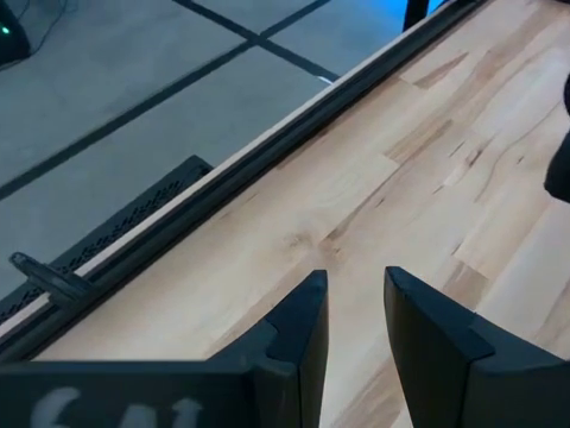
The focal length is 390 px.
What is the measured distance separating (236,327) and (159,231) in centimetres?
11.3

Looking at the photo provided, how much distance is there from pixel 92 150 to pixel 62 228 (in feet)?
1.39

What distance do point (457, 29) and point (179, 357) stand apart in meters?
0.53

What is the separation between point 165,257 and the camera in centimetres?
34.8

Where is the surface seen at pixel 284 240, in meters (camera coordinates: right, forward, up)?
(0.000, 0.344, -0.024)

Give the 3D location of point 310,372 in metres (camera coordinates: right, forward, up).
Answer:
(0.005, 0.067, -0.028)

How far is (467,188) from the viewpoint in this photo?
0.35 meters

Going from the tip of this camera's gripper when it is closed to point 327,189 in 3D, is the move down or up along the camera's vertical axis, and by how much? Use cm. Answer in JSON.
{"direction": "up", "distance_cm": 4.4}

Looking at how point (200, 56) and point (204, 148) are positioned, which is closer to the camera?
point (204, 148)

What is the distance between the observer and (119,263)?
33.4cm

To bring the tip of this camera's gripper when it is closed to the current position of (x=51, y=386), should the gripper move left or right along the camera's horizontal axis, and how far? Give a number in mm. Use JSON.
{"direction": "left", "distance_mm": 42}

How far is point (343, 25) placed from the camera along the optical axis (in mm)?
2233

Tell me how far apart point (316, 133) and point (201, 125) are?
147.7 cm

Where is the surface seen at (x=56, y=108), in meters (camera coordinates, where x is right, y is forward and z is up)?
(-1.121, 1.993, 0.517)

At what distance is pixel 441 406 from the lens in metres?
0.07

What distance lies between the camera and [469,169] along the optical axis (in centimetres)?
36.8

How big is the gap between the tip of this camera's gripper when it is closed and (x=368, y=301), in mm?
205

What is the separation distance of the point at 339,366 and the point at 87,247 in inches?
22.85

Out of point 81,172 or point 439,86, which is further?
point 81,172

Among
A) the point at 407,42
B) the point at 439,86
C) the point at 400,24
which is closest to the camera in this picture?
the point at 439,86

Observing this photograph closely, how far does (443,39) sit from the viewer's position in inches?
19.80

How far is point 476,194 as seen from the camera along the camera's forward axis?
0.35 m

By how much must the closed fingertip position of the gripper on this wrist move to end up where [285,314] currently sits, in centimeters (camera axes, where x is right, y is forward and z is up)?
(-1.9, -3.2, 0.1)

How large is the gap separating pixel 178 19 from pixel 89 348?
2.54 metres

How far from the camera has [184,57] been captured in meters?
2.17

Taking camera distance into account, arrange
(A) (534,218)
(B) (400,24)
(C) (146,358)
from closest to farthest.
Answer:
(C) (146,358), (A) (534,218), (B) (400,24)
